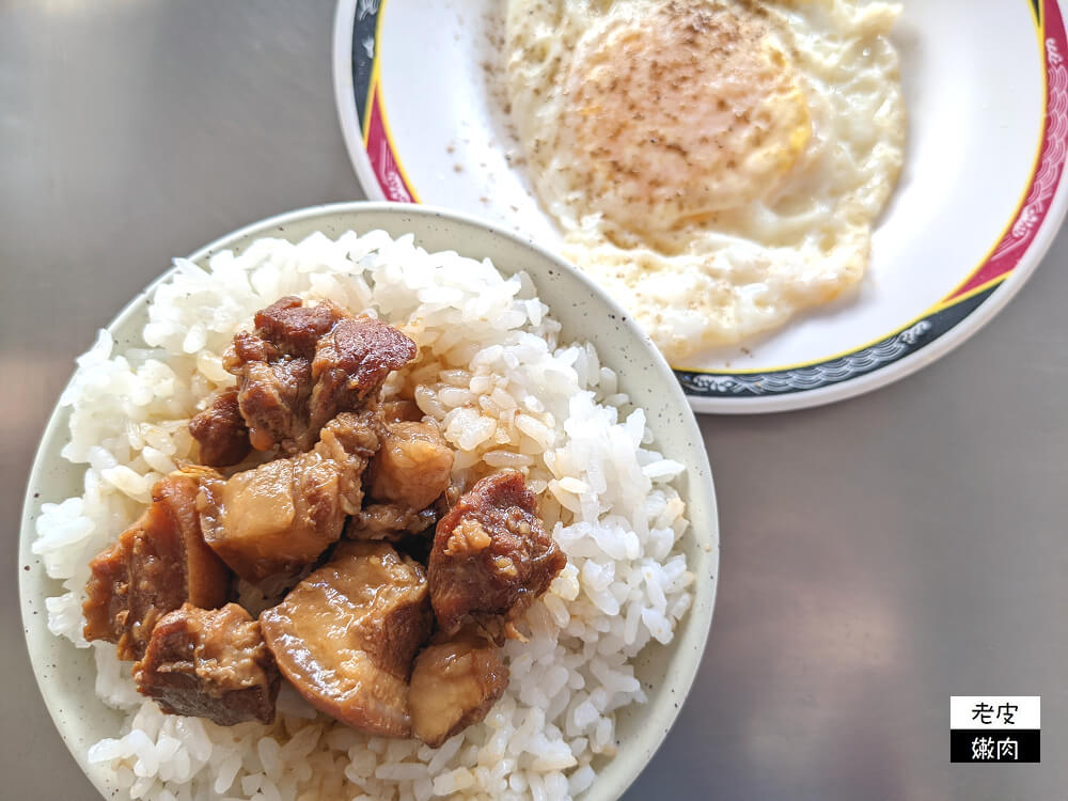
Prompt: Range to the spot at pixel (417, 504)? Measure in inches. Just the number.
Response: 6.9

Prompt: What's the distance to the fatty pork belly piece @ (354, 634) from the camera position? Measure in inches. Just the number.
Response: 6.5

Prompt: Tell me the distance from the camera to the spot at pixel (586, 656). Measure in inches. Just the number.
Response: 7.4

Prompt: Find the distance between the spot at pixel (269, 394) and the camera. Measure in inches. Just the number.
Response: 6.8

Prompt: Please report the distance between the lens and the spot at pixel (322, 616). Measure in inches. Just the number.
Response: 6.6

